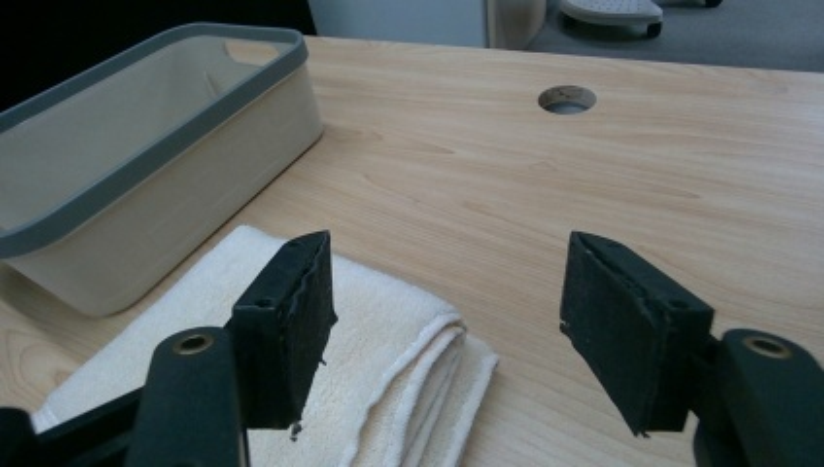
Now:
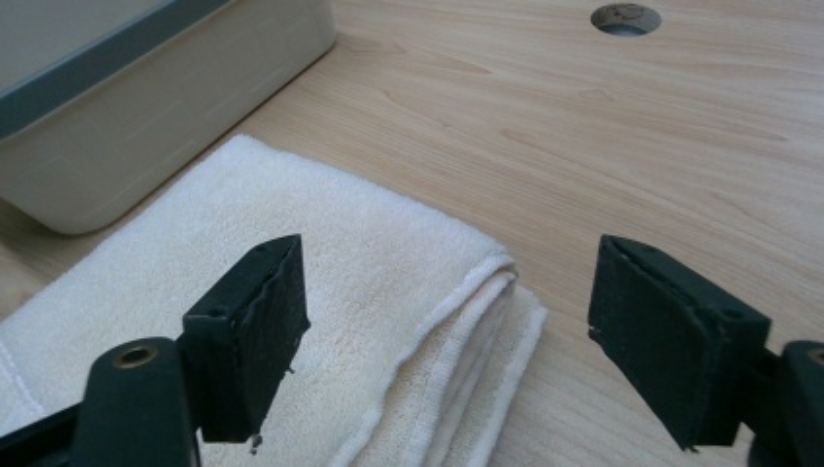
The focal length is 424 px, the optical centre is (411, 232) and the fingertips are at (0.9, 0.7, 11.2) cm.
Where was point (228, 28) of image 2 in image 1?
[231, 135]
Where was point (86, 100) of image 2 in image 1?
[118, 205]
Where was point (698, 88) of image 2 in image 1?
[627, 156]
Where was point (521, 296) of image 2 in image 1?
[477, 346]
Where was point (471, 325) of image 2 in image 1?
[425, 372]
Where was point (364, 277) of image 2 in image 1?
[342, 338]
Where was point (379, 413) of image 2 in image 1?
[356, 448]
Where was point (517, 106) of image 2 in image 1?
[477, 180]
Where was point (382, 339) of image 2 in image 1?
[357, 388]
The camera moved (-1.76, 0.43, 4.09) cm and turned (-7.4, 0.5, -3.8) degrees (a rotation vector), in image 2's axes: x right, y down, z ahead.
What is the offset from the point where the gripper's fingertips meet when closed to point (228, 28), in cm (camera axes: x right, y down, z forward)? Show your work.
Match in image 1: (231, 135)
Lens distortion: small
Without the rotation = (231, 135) rotated by (7.4, -0.5, 3.8) degrees = (228, 62)
Shift in y = 62 - 28 = 34 px
Pixels from centre = 62 - 232 = -170 px
Depth = (focal length · move down - pixels from centre · move ahead) / shift = (424 · 0.43 - (-170) · 4.09) / 34 = (182.32 - (-695.3)) / 34 = 877.62 / 34 = 25.8 cm
Right of the camera ≈ -11.2 cm
Down from the camera ≈ -12.6 cm
Offset = (right, down, depth) - fingertips = (-11.2, -12.6, 25.8) - (0.9, 0.7, 11.2) = (-12.1, -13.3, 14.6) cm
Between the fingers? no
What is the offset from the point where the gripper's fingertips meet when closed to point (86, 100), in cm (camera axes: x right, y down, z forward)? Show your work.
Match in image 1: (118, 205)
Lens distortion: small
Without the rotation = (118, 205) rotated by (7.4, -0.5, 3.8) degrees = (111, 129)
Shift in y = 129 - 100 = 29 px
Pixels from centre = 129 - 232 = -103 px
Depth = (focal length · move down - pixels from centre · move ahead) / shift = (424 · 0.43 - (-103) · 4.09) / 29 = (182.32 - (-421.27)) / 29 = 603.59 / 29 = 20.8 cm
Right of the camera ≈ -16.1 cm
Down from the camera ≈ -6.6 cm
Offset = (right, down, depth) - fingertips = (-16.1, -6.6, 20.8) - (0.9, 0.7, 11.2) = (-17.0, -7.3, 9.6) cm
Between the fingers? no
